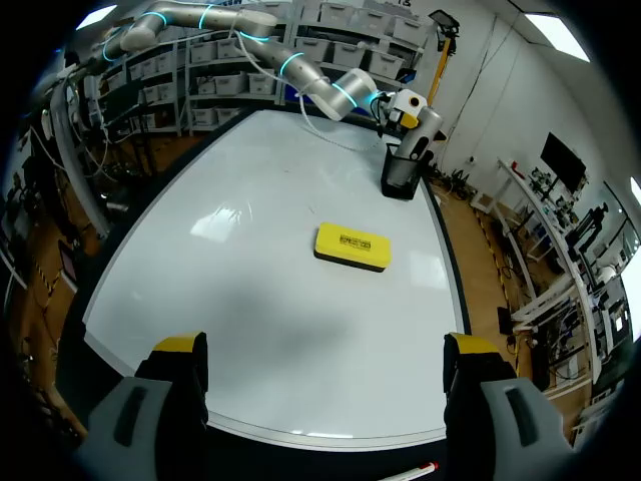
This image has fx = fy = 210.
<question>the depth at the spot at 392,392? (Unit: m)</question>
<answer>about 0.199 m</answer>
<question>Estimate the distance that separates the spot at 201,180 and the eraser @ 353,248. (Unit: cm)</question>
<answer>about 33.1 cm</answer>
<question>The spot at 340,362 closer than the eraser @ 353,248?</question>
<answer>yes</answer>
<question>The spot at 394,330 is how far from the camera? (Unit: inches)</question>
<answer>about 9.9 in</answer>
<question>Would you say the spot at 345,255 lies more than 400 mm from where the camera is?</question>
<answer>no</answer>
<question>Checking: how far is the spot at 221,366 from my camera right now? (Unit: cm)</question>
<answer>about 18.6 cm</answer>
